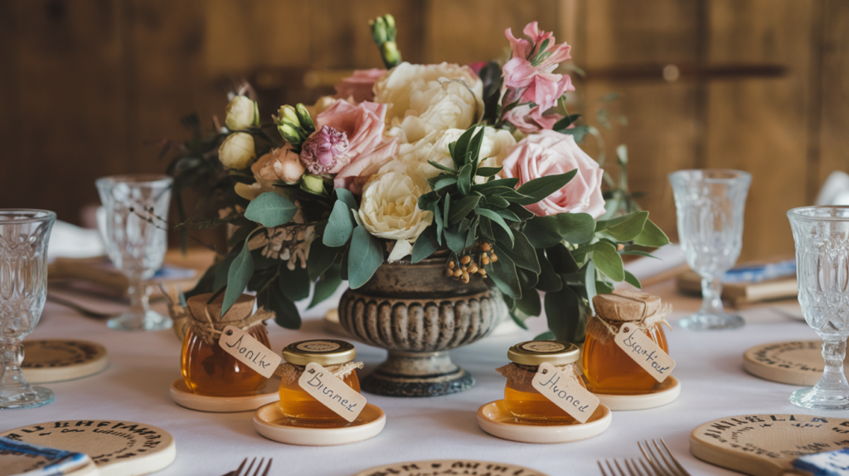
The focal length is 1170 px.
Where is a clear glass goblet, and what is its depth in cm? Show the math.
Location: (710, 234)
Edge pixels: (710, 170), (711, 327)
Span in the image = √((711 − 710)² + (327 − 170)²) = 157 px
True span ≈ 16.3 cm
Distance from the camera = focal length × true span ÷ span in the image = 1170 × 16.3 ÷ 157 = 121.5 cm
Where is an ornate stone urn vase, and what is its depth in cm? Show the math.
Location: (419, 326)
Edge pixels: (357, 337), (505, 307)
Span in the image = √((505 − 357)² + (337 − 307)²) = 151 px
True span ≈ 12.2 cm
Distance from the camera = focal length × true span ÷ span in the image = 1170 × 12.2 ÷ 151 = 94.5 cm
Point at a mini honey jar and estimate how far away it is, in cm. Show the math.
Location: (609, 354)
Edge pixels: (606, 394), (635, 291)
Span in the image = √((635 − 606)² + (394 − 291)²) = 107 px
True span ≈ 8.4 cm
Distance from the camera = focal length × true span ÷ span in the image = 1170 × 8.4 ÷ 107 = 91.9 cm
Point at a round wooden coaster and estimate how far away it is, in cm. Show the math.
Location: (317, 436)
Edge pixels: (254, 428), (381, 428)
Span in the image = 381 − 254 = 127 px
True span ≈ 9.2 cm
Distance from the camera = focal length × true span ÷ span in the image = 1170 × 9.2 ÷ 127 = 84.8 cm
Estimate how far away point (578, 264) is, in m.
0.968
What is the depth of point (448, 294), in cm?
94.2
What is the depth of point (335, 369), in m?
0.857
